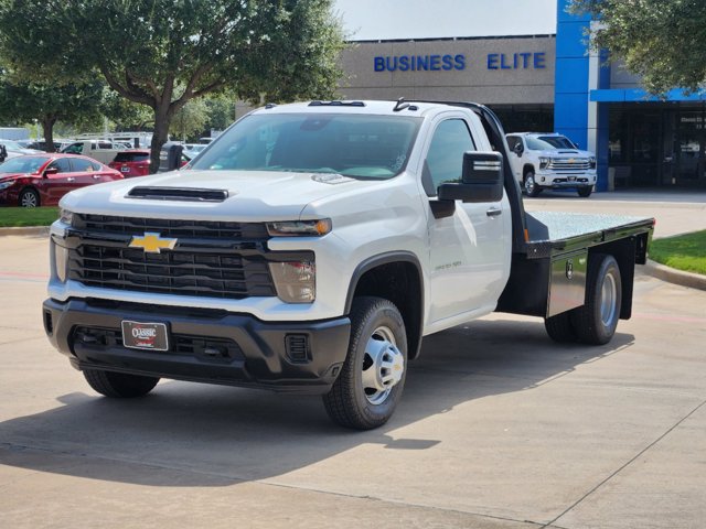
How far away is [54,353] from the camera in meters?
9.40

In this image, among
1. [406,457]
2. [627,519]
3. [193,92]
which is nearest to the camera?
[627,519]

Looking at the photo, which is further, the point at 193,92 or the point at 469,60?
the point at 469,60

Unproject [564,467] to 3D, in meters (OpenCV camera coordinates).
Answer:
(1.13, 1.09, 6.20)

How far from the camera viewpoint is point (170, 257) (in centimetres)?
662

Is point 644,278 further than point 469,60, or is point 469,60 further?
point 469,60

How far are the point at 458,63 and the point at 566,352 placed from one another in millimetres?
36805

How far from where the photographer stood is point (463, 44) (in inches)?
1789

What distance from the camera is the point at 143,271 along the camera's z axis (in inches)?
264

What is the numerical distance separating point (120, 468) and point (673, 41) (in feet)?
54.0

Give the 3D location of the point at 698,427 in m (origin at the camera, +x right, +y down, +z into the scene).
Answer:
(2.13, 1.00, 7.17)

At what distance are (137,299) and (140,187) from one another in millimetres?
683

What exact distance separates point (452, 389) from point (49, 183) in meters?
20.6

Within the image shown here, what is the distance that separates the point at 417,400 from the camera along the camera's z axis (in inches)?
311

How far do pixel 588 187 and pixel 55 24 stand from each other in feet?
55.3

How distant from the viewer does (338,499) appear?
5566 millimetres

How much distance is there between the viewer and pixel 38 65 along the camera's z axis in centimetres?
3058

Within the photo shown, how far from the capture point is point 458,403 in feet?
25.5

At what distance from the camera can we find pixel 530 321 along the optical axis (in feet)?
38.0

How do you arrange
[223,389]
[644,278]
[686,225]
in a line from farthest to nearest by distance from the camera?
[686,225] → [644,278] → [223,389]

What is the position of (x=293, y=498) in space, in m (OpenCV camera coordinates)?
(-0.28, 1.12, 5.57)

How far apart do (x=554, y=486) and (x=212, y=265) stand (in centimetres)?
222

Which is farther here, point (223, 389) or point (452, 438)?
point (223, 389)
